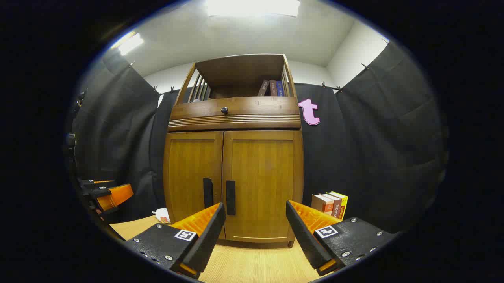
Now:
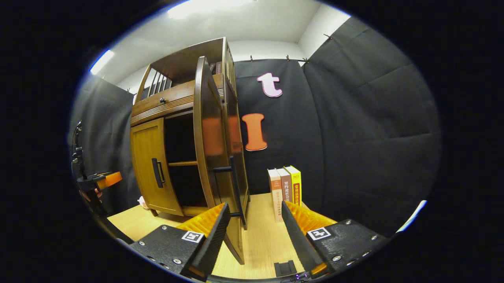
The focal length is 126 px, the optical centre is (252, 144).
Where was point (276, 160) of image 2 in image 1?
[311, 185]
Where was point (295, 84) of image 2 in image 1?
[331, 113]
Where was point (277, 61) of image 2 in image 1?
[314, 87]
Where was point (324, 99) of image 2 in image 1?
[355, 129]
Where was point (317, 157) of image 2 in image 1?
[344, 184]
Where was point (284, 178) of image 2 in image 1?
[336, 202]
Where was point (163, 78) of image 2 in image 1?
[204, 82]
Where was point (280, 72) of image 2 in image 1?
[317, 99]
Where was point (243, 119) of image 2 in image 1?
hidden
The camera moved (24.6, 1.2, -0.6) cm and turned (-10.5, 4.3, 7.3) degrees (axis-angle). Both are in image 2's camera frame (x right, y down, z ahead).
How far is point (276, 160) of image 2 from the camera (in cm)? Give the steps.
In image 1: (311, 185)
Lens distortion: too large to triangulate
Depth ≈ 104.5 cm
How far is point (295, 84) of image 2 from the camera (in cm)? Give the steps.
In image 1: (331, 113)
Lens distortion: too large to triangulate
Depth ≈ 106.5 cm
